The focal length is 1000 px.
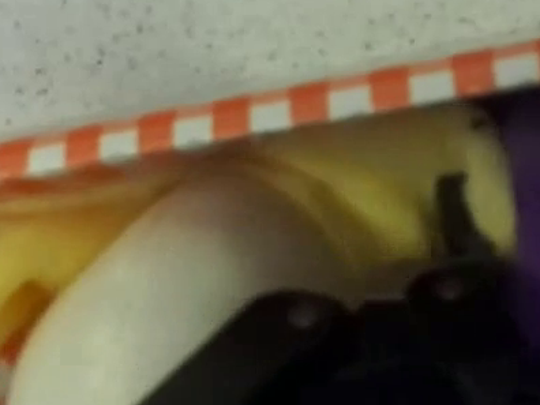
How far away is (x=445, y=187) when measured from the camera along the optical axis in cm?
15.6

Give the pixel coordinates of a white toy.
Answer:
(127, 307)

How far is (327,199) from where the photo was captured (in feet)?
0.545

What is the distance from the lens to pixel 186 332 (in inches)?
5.87

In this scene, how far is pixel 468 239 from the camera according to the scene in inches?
5.77

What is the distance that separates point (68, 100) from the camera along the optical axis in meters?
0.246

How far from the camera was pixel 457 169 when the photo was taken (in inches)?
6.20

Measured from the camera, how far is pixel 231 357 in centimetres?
11.5

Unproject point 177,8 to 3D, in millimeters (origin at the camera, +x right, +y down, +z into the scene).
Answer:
(-21, -44, 229)

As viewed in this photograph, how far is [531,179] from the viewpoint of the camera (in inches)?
5.73
